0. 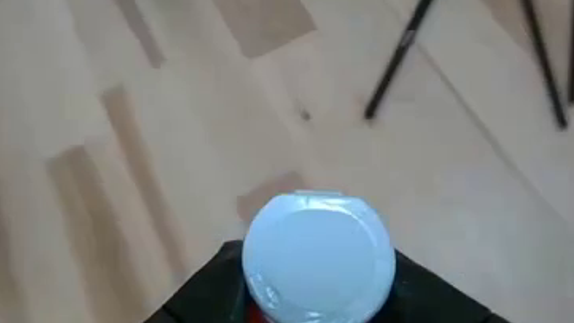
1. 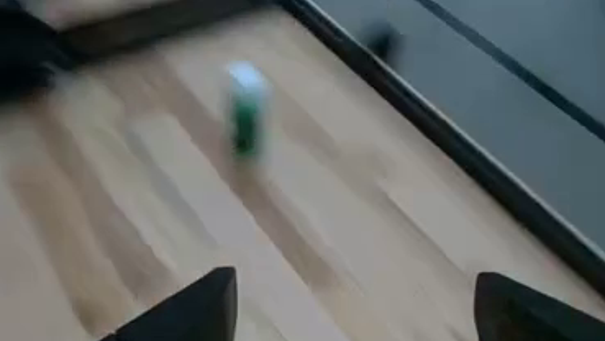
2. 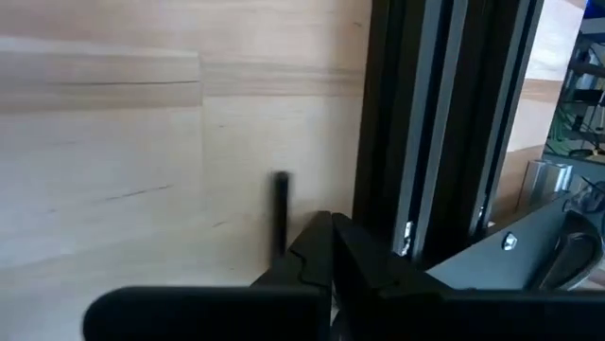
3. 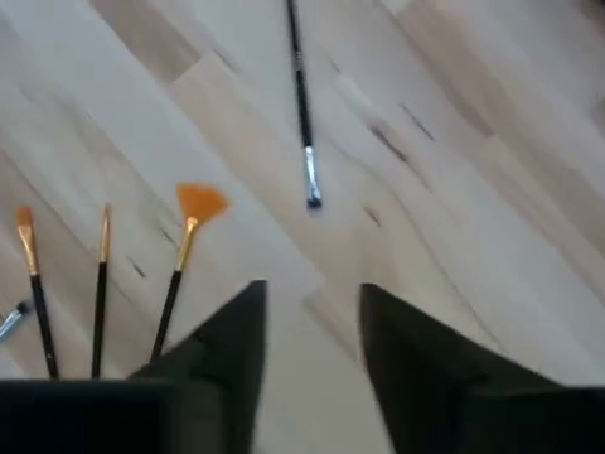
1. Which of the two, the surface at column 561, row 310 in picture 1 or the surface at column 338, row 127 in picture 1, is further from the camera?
surface at column 338, row 127 in picture 1
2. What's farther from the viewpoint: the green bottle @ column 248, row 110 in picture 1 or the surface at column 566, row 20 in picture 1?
surface at column 566, row 20 in picture 1
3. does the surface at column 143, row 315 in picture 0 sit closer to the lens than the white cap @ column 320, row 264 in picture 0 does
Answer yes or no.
no
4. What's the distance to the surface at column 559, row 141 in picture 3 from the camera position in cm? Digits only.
25.2
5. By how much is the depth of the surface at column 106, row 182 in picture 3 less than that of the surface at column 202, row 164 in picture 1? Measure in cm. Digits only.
30.9
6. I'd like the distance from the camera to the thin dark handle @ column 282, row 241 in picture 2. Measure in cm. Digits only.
10.5
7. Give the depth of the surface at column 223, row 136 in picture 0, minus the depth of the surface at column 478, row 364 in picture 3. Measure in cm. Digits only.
22.3
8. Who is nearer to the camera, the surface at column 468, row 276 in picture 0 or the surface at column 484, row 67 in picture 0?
surface at column 468, row 276 in picture 0
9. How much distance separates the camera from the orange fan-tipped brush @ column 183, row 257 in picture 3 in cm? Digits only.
24.1
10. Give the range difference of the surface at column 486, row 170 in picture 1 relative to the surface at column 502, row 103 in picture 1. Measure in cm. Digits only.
-150.9
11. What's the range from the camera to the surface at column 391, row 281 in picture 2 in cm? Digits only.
6.0
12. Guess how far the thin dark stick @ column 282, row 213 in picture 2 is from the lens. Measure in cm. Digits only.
10.2
